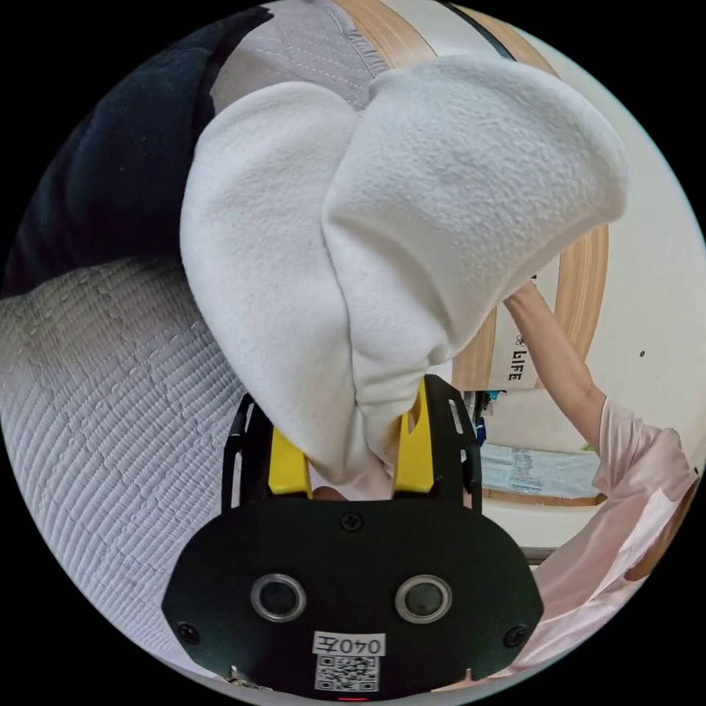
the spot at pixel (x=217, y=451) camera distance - 0.108 m
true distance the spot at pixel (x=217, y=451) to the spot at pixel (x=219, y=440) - 0.008 m
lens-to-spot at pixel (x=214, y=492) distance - 0.103 m
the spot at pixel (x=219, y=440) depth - 0.110 m
